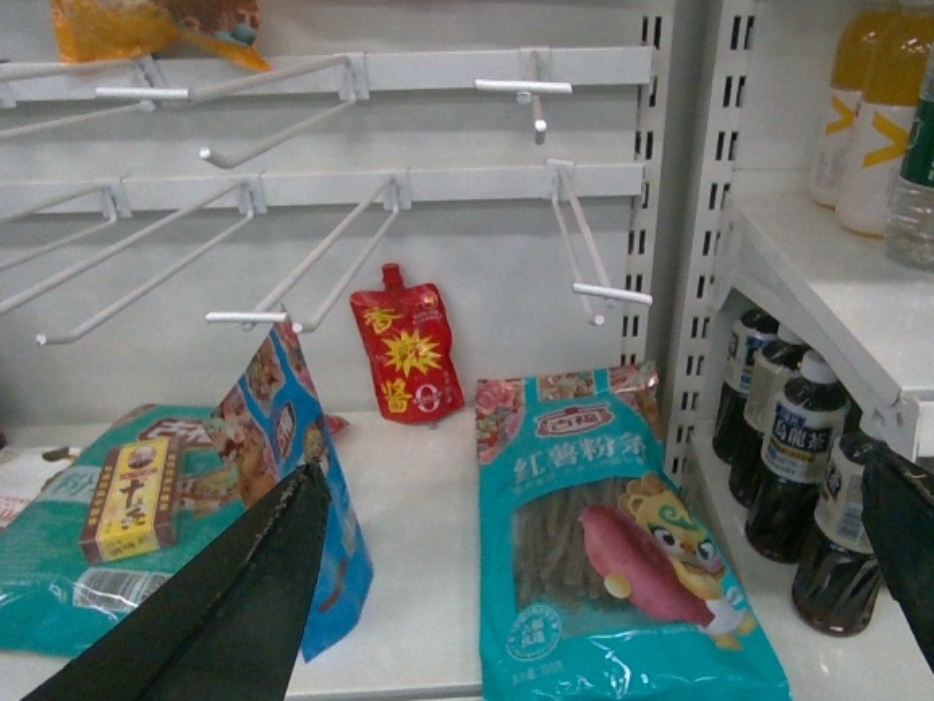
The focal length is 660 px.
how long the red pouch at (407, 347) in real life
17.9 centimeters end to end.

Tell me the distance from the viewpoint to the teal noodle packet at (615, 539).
Its depth is about 50.9 centimeters.

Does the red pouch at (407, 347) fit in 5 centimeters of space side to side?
No

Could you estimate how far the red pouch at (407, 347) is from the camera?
Close to 69.3 centimeters.

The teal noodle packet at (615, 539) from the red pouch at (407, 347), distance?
Around 30.9 centimeters, point to point.

